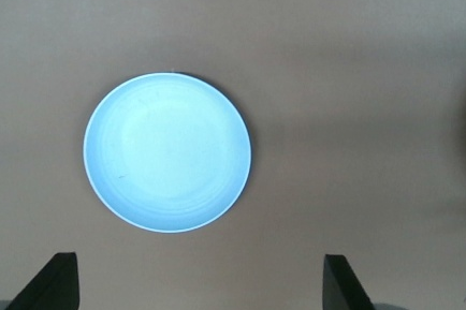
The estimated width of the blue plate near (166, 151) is 7.9 inches.
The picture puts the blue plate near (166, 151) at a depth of 20.4 inches.
